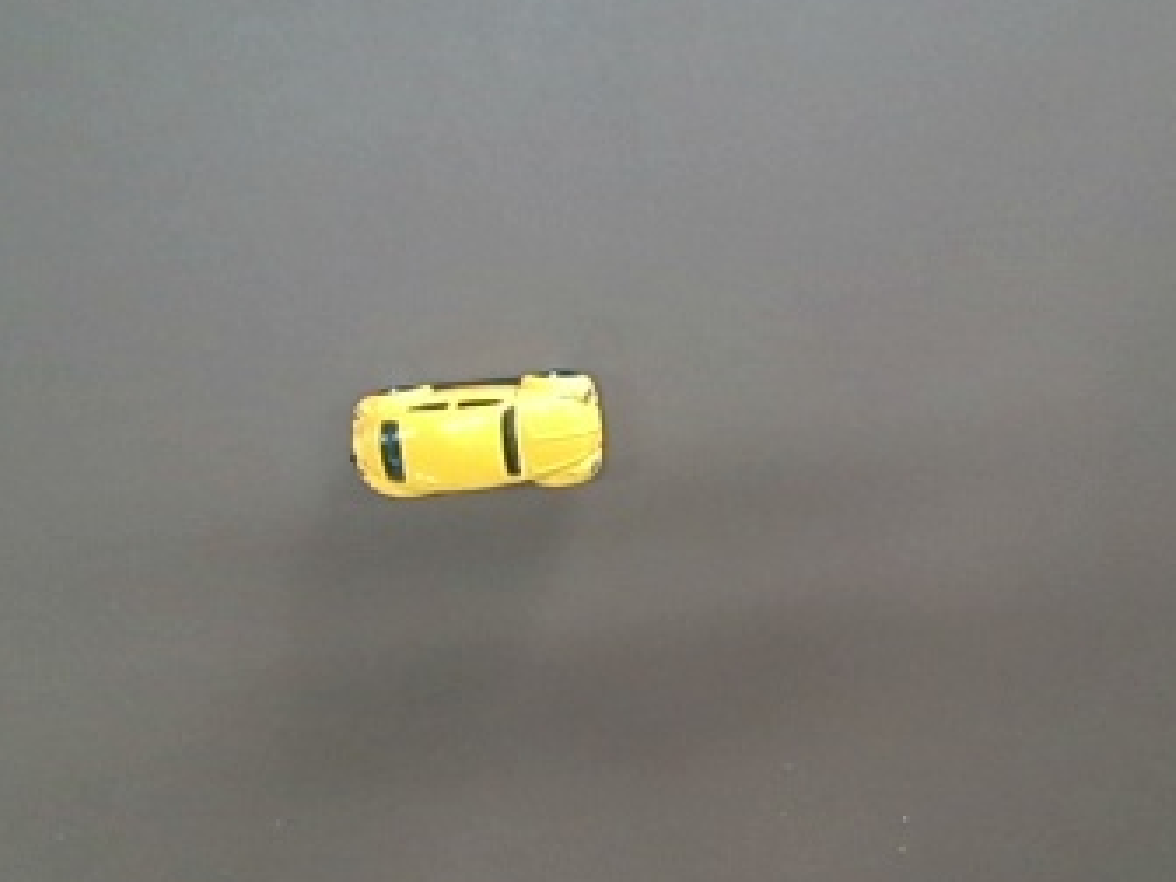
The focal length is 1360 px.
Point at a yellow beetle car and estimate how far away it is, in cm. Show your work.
Position in the image: (428, 439)
Edge pixels: (354, 443), (602, 425)
Size in the image = sqrt((602 - 354)^2 + (443 - 425)^2) = 249 px
Real size ≈ 10.5 cm
Distance from the camera = focal length * real size / size in the image = 1360 * 10.5 / 249 = 57.3 cm
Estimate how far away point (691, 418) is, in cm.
58.9
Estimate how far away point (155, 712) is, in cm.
61.7
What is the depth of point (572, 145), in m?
0.567
